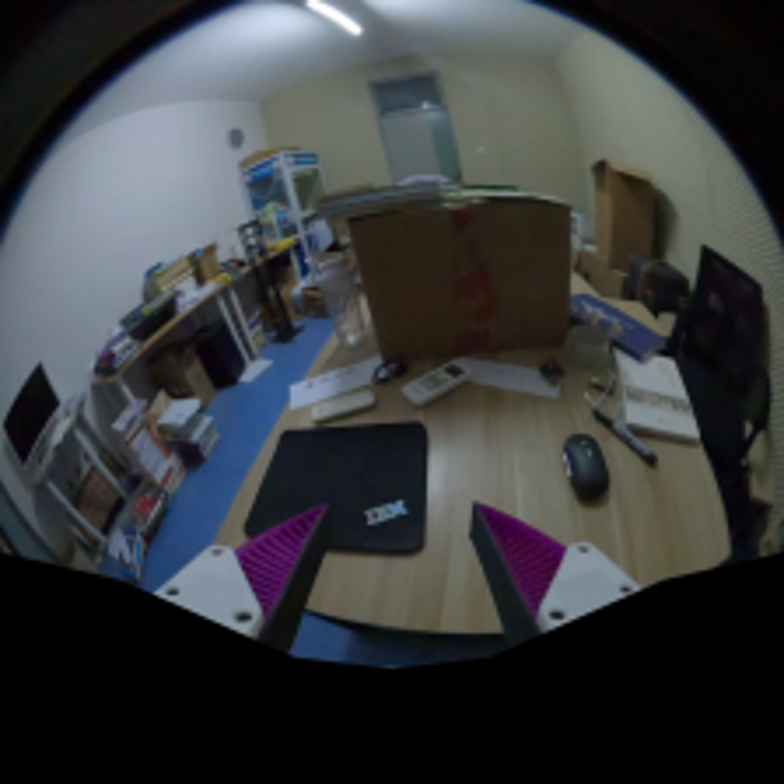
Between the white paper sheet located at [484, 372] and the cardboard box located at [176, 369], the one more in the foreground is the white paper sheet.
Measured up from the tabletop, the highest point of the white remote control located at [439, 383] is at 0.017 meters.
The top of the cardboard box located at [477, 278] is 0.293 meters above the tabletop.
